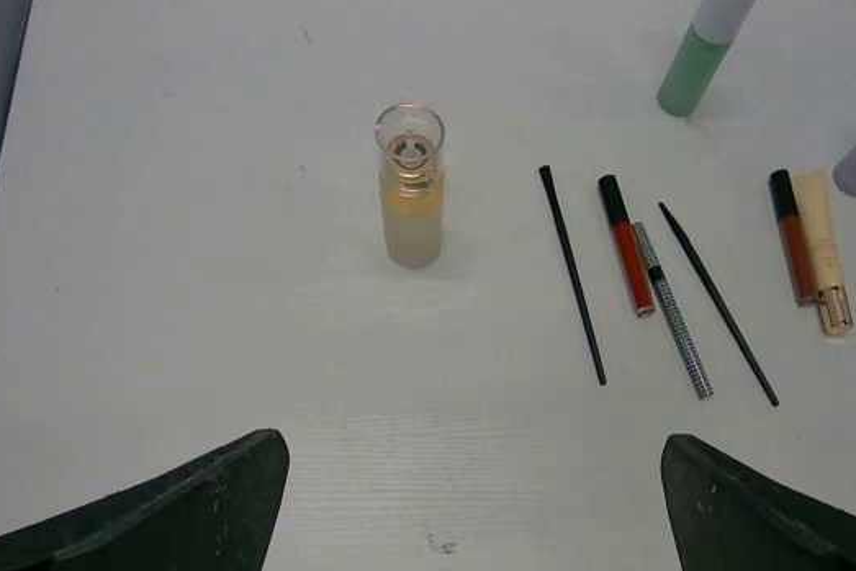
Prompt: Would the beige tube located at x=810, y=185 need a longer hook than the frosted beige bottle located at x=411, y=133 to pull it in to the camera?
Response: Yes.

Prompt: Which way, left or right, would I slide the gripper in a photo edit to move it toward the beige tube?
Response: Right.

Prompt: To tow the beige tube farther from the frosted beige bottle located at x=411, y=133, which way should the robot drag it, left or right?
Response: Right.

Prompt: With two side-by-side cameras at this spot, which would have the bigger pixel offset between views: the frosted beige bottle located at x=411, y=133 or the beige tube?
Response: The frosted beige bottle.

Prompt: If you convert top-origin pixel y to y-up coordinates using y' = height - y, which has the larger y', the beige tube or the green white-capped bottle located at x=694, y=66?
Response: The green white-capped bottle.

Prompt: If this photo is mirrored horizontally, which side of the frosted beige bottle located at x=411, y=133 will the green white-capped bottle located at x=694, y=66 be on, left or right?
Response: Left.

